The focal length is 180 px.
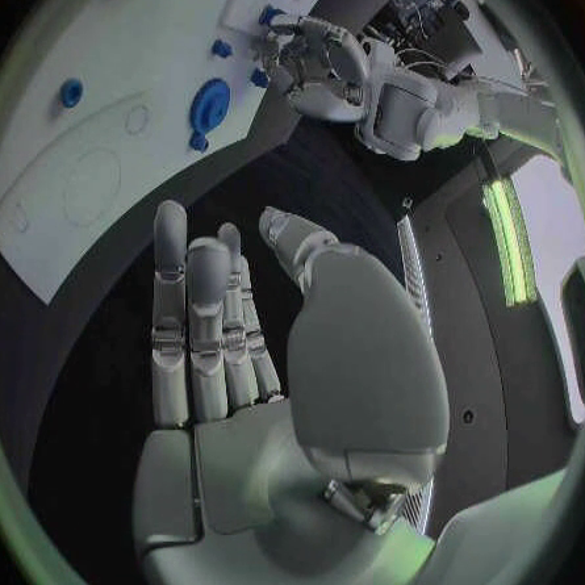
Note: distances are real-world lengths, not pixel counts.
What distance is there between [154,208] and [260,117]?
0.266 meters

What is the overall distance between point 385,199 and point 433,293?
1.086m

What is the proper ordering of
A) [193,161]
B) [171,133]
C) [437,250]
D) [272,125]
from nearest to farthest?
[171,133], [193,161], [272,125], [437,250]

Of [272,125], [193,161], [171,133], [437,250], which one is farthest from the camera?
[437,250]

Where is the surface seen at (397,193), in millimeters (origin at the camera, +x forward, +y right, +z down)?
(1790, 1265, -946)

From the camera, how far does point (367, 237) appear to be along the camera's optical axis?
1.308 meters

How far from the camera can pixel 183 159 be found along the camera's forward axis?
0.186 m

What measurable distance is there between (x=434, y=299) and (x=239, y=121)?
5.408 feet

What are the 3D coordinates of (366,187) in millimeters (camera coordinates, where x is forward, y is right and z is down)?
(1611, 760, -863)

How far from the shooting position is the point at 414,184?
65.95 inches

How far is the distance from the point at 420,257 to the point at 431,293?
1.257 ft

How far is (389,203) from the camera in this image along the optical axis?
1868 millimetres

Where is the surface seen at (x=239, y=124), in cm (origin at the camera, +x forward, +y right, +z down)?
(25.6, -9.2, -24.5)

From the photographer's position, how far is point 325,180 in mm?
1190

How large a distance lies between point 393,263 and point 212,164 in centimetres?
163.3

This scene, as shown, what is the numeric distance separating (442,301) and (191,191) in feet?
5.541

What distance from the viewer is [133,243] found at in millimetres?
188

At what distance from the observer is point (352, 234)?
3.899 ft

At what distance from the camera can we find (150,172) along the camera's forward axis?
145 millimetres

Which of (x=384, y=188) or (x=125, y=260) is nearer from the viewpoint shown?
(x=125, y=260)

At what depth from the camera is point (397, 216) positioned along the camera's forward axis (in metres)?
1.932

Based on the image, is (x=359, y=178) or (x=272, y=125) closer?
(x=272, y=125)

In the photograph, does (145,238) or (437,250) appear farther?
(437,250)
